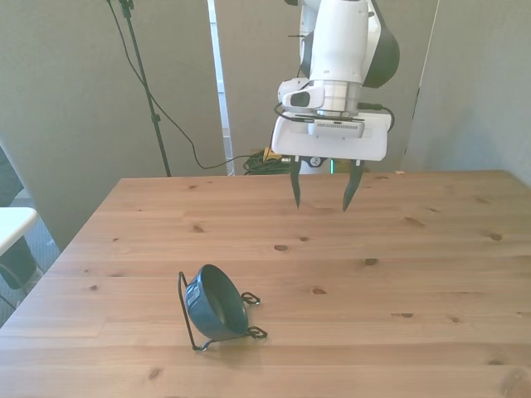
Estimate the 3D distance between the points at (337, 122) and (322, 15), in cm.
16.2
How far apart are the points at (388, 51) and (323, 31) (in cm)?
14.4
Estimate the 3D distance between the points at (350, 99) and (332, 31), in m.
0.105
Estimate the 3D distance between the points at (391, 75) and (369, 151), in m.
0.158
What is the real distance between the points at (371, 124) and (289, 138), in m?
0.138
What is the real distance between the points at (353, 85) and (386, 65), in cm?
11.3
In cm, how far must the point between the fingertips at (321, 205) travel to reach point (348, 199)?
5.0
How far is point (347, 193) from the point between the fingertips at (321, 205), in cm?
5.2
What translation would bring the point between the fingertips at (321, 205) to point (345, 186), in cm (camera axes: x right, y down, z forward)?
4.2, -3.5, -1.4
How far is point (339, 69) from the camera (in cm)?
50.3
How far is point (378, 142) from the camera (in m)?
0.554
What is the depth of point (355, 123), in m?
0.547
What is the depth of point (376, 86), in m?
0.614
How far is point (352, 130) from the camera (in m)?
0.553
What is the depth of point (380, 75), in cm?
58.7
